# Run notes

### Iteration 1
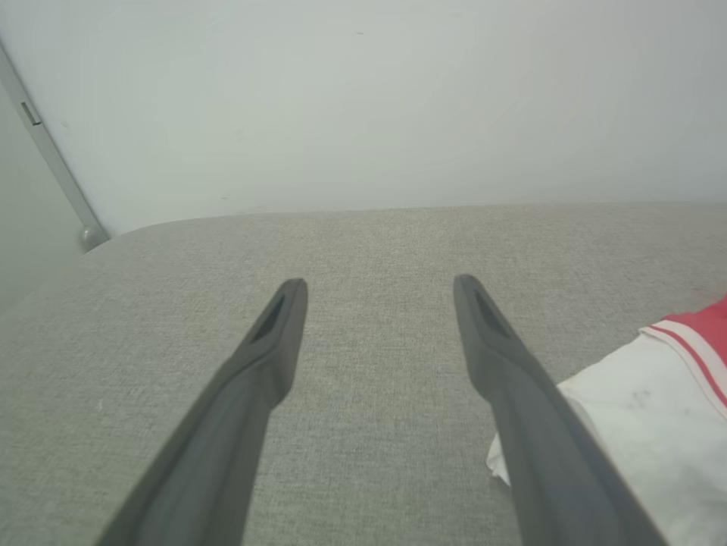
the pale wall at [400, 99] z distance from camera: 52.2 cm
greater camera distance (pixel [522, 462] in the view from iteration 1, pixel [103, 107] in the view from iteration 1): Pixel [103, 107] in the view from iteration 1

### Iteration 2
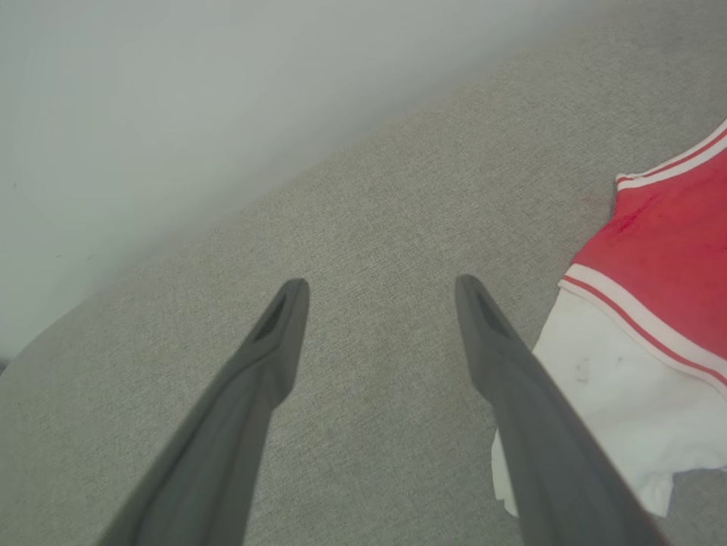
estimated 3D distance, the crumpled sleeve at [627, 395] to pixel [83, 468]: 37.1 cm
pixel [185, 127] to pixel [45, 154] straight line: 15.3 cm
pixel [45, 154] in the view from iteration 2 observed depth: 43.6 cm
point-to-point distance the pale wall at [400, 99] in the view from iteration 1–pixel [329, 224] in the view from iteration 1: 25.5 cm
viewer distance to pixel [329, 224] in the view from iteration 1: 38.8 cm
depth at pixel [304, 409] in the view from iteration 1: 20.2 cm
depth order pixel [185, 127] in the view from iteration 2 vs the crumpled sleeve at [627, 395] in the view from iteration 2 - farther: Pixel [185, 127] in the view from iteration 2
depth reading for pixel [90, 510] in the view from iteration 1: 17.7 cm
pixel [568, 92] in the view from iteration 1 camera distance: 47.4 cm
